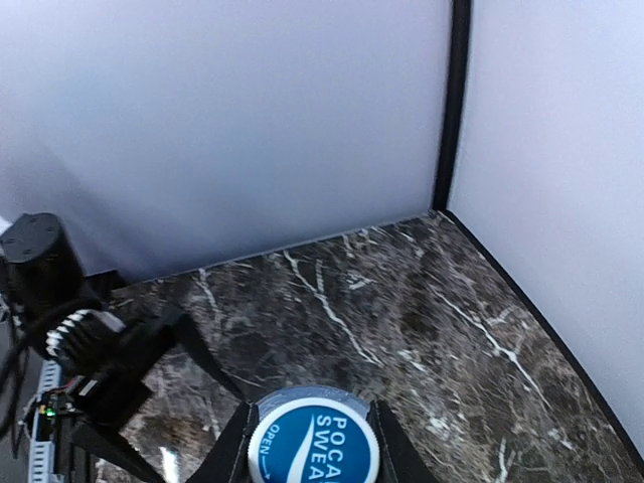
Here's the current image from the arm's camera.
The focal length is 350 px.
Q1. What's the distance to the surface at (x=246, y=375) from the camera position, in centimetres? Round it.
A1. It's roughly 45 cm from the lens.

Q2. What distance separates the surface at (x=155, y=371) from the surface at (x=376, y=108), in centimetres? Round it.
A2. roughly 58 cm

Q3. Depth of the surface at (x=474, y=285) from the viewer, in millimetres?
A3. Roughly 548 mm from the viewpoint.

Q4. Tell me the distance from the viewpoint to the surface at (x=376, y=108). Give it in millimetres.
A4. Depth: 586 mm.

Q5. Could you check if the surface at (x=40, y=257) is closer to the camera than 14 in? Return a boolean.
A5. True

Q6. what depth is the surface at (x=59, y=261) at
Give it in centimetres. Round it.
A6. The camera is 21 cm from the surface at (x=59, y=261).

